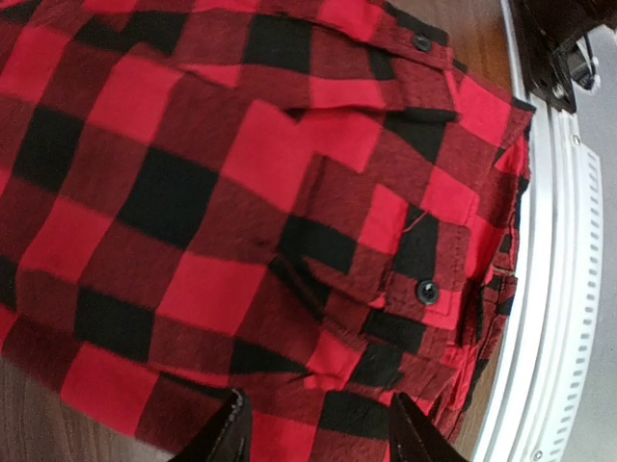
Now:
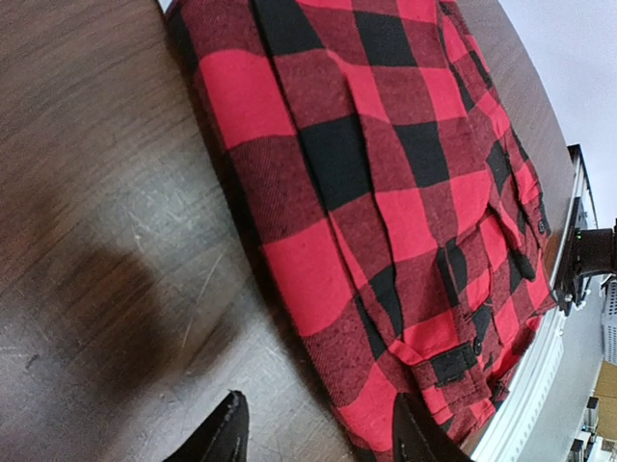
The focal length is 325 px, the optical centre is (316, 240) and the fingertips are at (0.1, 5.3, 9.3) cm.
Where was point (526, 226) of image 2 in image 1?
[394, 63]
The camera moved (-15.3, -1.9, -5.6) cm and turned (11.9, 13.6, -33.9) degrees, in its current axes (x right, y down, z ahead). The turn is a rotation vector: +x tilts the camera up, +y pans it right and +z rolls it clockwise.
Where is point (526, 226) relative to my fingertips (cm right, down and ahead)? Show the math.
In image 1: (394, 63)
Lens distortion: too large to triangulate
Depth by eye: about 25.6 cm
Right of the camera: about 19.3 cm
Down from the camera: about -1.3 cm
Offset = (right, down, depth) - fingertips = (19.3, -1.3, 25.6) - (0.1, 5.3, 9.3) = (19.2, -6.6, 16.3) cm
Between the fingers? no
